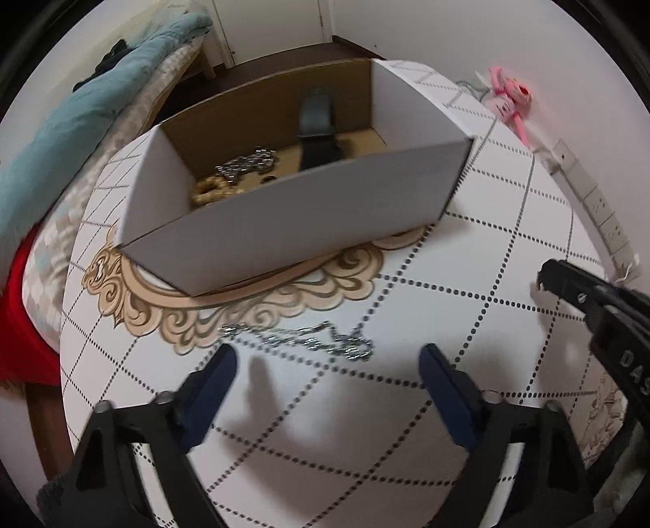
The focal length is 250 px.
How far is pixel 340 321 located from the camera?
134mm

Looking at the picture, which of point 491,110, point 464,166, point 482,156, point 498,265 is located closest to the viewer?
point 464,166

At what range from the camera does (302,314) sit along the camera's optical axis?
0.138m

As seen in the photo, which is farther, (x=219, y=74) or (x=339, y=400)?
(x=219, y=74)

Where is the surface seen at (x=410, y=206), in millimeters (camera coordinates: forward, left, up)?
(127, -46, 38)

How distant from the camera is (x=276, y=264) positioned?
143mm

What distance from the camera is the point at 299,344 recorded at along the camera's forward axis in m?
0.131

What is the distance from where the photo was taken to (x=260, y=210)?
0.099m

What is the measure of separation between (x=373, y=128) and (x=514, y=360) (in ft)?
0.690

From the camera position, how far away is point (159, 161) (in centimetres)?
13.1

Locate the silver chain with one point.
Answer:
(301, 339)

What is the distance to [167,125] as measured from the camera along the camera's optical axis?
5.25 inches

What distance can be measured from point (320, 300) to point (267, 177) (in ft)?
0.345

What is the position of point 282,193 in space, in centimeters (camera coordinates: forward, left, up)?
(9.4, 1.7, 3.3)

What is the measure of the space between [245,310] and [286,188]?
0.081 metres

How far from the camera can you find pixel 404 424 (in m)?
0.109

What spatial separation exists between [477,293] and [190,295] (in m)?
0.181

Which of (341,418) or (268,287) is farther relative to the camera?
(268,287)
